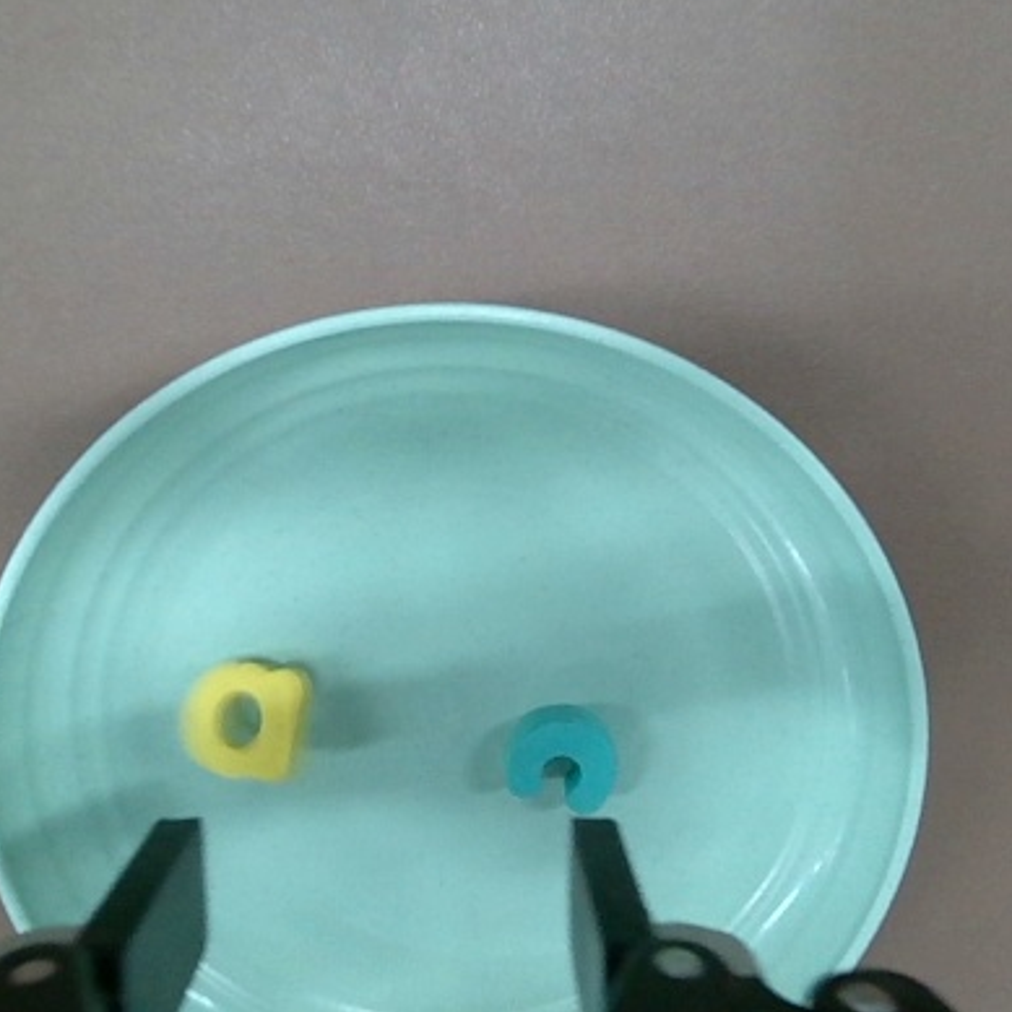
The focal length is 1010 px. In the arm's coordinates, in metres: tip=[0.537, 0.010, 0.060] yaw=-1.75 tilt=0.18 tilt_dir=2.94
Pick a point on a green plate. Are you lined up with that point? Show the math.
Green plate: pixel (440, 373)
Where the gripper would land: (402, 690)
Offset right in the picture: about 0.010 m
Offset up in the picture: about 0.072 m
Picture right, in the arm's axes = (cos(yaw), sin(yaw)) = (cos(-1.75), sin(-1.75)) = (-0.178, -0.984)
Picture up, in the arm's axes = (-sin(yaw), cos(yaw)) = (0.984, -0.178)
Move = offset right * picture right + offset up * picture up = 0.010 * (-0.178, -0.984) + 0.072 * (0.984, -0.178) = (0.069, -0.023) m
Target = tip + move = (0.537, 0.010) + (0.069, -0.023) = (0.606, -0.013) m
Distance to move = sqrt(0.069^2 + (-0.023)^2) = 0.073 m
Lined up (within 0.02 m)? 0.073 >= 0.02, so no
